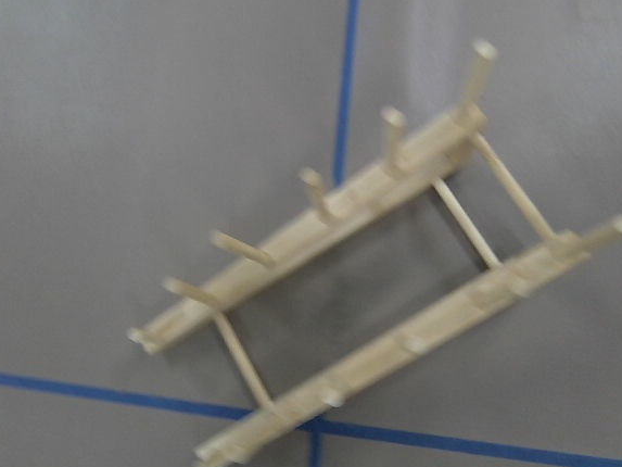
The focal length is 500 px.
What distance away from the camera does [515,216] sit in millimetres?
419

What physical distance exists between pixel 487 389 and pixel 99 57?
1.525ft

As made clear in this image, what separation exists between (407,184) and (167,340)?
9.22 inches

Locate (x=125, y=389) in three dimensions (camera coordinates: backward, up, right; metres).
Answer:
(-0.424, -0.131, -0.156)

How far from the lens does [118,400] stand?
422 millimetres

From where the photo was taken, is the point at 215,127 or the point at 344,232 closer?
the point at 344,232

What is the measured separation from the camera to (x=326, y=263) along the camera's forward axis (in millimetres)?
426

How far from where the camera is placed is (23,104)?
1.605ft

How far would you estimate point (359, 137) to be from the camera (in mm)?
448

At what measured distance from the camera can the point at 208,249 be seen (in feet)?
1.447

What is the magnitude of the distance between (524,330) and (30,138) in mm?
477

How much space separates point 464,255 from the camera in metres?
0.417

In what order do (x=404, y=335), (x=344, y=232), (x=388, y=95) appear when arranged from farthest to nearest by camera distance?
(x=388, y=95) → (x=344, y=232) → (x=404, y=335)

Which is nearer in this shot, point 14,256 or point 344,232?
point 344,232

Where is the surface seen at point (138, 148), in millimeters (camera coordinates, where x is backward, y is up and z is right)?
(-467, 80, -161)

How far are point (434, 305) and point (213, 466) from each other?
211 mm

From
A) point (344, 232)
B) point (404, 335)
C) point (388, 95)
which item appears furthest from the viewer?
point (388, 95)

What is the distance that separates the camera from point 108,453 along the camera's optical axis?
0.415 meters

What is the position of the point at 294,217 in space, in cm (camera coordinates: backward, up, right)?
(-43.8, 1.4, -1.4)

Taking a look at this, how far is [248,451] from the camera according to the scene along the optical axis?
387 millimetres

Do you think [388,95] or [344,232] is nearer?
[344,232]

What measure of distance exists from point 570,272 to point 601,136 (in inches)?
4.71

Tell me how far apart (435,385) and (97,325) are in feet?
0.949
